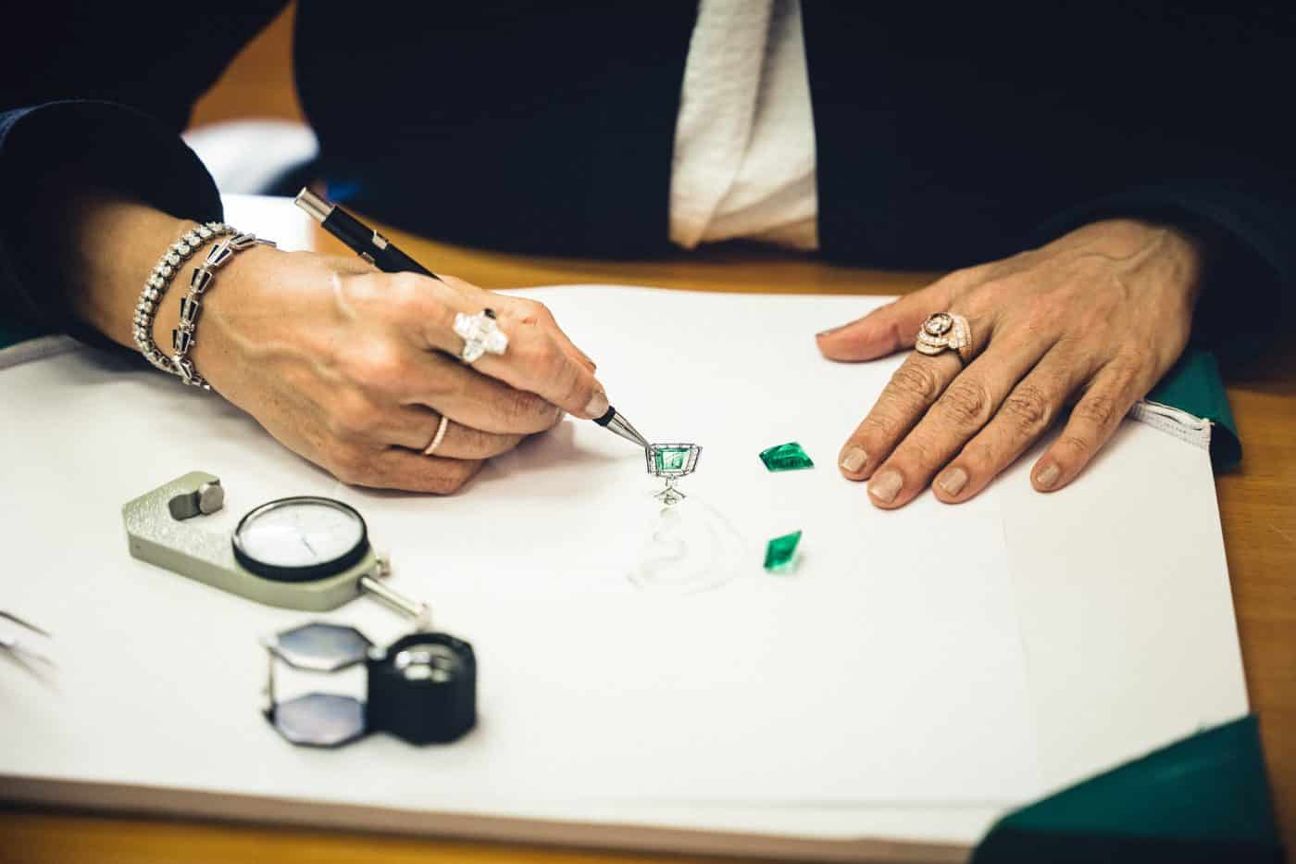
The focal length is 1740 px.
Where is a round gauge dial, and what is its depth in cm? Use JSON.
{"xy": [301, 539], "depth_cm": 57.5}
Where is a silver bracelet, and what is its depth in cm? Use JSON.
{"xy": [194, 306], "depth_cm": 64.3}
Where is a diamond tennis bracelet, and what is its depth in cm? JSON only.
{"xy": [165, 283], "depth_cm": 65.3}
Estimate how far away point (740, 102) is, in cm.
75.6
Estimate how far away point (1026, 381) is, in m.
0.674
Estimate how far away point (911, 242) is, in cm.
80.3
